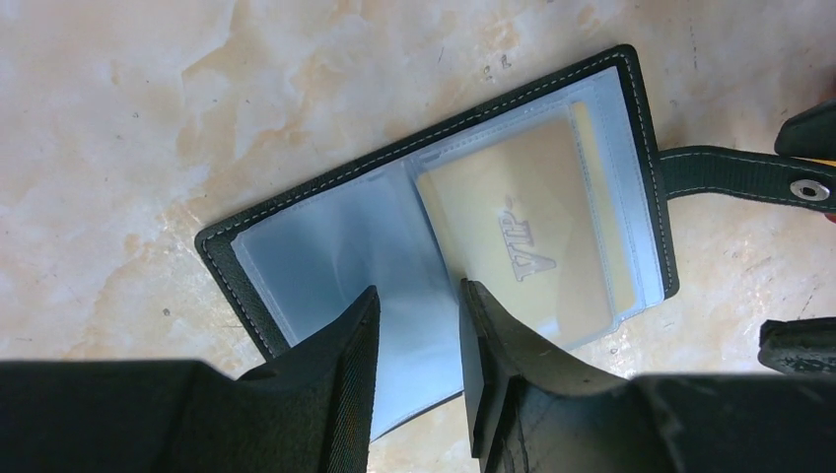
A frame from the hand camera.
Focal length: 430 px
Query: How big is the sideways gap from the hand to the card holder at pixel <512, 199>, and which way?
Result: That's 30 mm to the right.
Query: How far away along the pointing direction is the card holder at pixel <512, 199> from the gripper fingertips?
Result: Something like 23 mm.
